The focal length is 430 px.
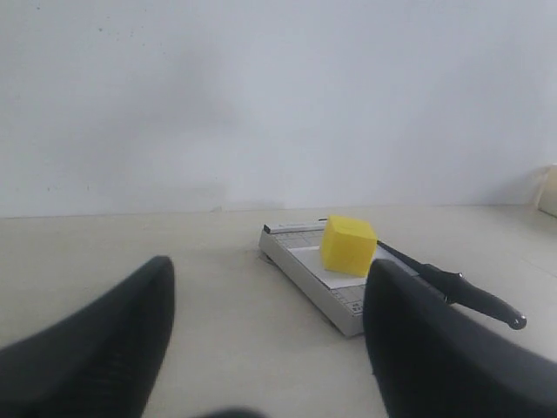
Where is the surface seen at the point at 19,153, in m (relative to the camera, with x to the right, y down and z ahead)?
(-0.357, -0.050, 0.600)

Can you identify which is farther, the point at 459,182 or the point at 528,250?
the point at 459,182

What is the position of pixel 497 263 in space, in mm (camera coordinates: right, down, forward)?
(425, 142, 833)

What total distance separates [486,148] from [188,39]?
0.814 m

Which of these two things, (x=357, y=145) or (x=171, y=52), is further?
(x=357, y=145)

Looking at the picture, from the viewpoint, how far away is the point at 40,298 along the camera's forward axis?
0.479 metres

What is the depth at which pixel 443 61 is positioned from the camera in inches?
35.21

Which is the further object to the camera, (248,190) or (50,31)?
(248,190)

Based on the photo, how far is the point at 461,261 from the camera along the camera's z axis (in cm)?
80.4

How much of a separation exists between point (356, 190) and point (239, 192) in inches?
11.27

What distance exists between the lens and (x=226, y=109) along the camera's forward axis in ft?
2.355

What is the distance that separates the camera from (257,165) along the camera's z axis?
795 mm

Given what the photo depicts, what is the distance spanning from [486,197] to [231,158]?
2.634ft

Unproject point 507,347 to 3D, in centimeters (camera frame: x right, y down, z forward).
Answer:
(4.0, 2.8, 7.6)

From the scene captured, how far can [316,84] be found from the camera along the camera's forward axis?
2.552 feet

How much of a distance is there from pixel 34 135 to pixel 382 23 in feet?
1.984

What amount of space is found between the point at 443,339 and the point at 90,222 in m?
0.663

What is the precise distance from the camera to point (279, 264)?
63.6cm

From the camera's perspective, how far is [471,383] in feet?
0.216

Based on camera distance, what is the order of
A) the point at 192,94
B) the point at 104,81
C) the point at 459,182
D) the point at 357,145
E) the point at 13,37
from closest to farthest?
the point at 13,37 → the point at 104,81 → the point at 192,94 → the point at 357,145 → the point at 459,182

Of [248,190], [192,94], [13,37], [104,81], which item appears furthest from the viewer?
[248,190]

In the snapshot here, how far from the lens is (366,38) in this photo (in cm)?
78.4

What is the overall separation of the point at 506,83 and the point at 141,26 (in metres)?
0.834
